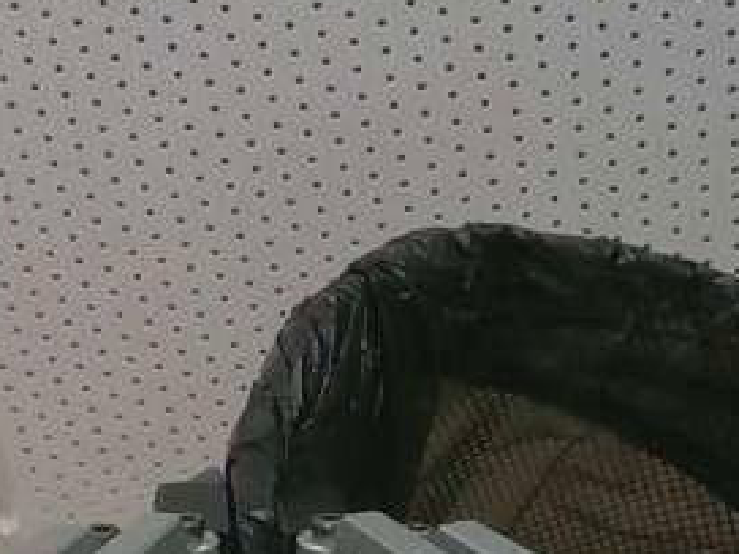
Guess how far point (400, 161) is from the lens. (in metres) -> Somewhere near 0.643 meters.
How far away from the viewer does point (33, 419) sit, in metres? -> Roughly 0.692 meters.
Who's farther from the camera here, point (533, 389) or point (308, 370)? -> point (533, 389)
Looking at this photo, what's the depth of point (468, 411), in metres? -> Roughly 0.291 meters.
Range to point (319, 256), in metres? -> Around 0.663 meters.
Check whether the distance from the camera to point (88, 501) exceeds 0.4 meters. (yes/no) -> yes
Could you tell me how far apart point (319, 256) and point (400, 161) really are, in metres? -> About 0.077 meters apart.
